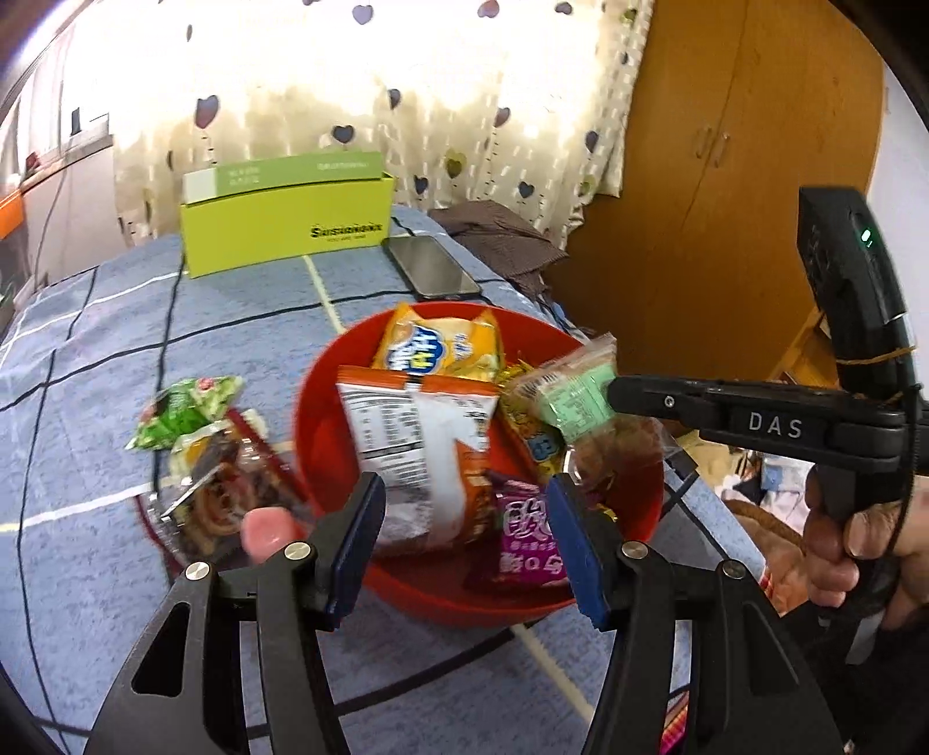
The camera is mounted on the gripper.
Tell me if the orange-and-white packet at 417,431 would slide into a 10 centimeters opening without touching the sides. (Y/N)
Y

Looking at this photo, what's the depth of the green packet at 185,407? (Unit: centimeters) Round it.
about 18 centimeters

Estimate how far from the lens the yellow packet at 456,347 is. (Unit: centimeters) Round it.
about 21 centimeters

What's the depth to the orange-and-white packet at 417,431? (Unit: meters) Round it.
about 0.16 meters

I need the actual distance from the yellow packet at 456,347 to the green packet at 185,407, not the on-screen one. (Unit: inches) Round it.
about 7 inches

